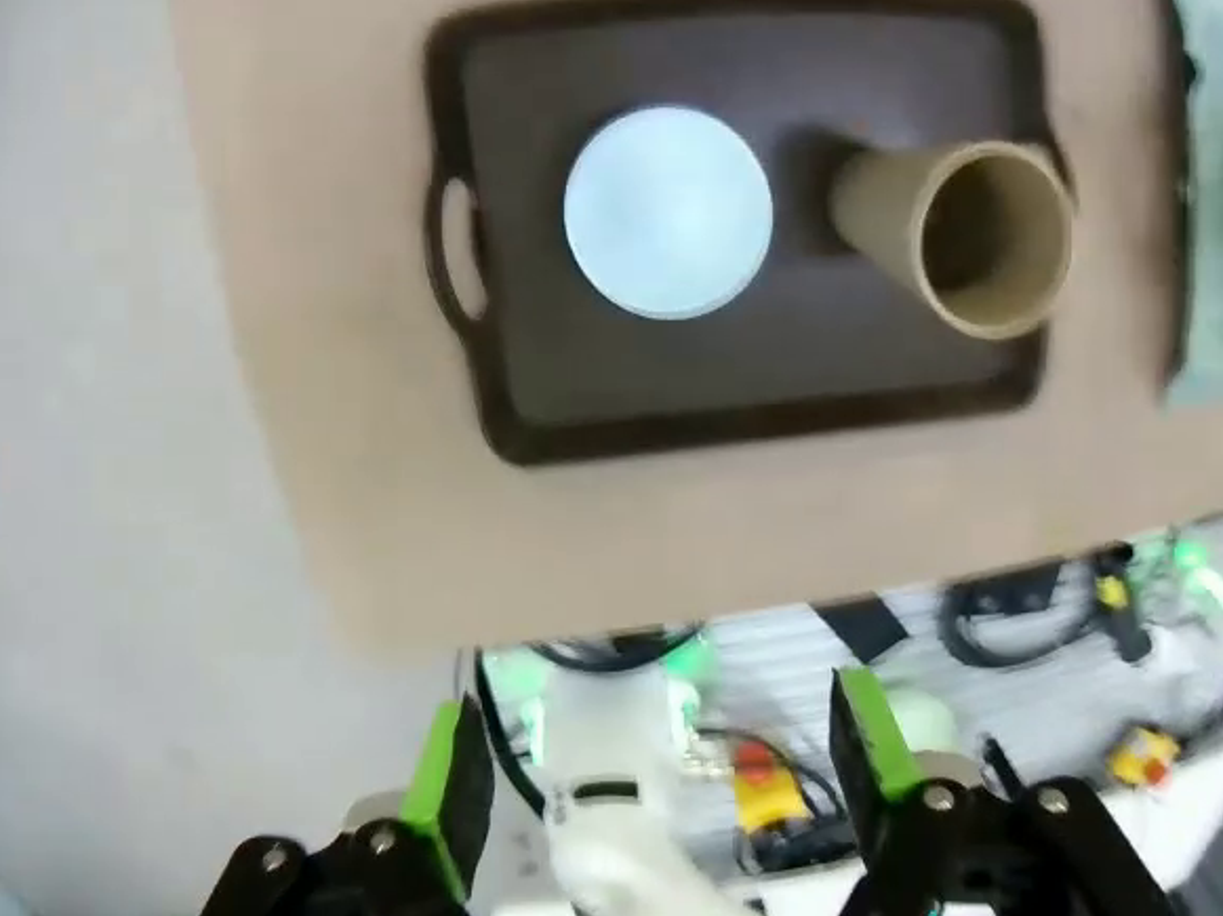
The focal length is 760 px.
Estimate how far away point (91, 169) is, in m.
1.18
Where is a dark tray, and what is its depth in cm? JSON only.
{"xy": [817, 72], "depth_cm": 42.7}
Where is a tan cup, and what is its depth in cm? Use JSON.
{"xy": [967, 222], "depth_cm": 40.1}
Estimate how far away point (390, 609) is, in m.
0.57
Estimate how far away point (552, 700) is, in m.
0.73
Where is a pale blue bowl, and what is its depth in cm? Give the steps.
Position in the image: (668, 205)
Opposite edges: (668, 108), (668, 319)
Apparent size = 319 − 108 = 211 px
Real size ≈ 11.8 cm
Depth = focal length × real size ÷ apparent size = 760 × 11.8 ÷ 211 = 42.5 cm
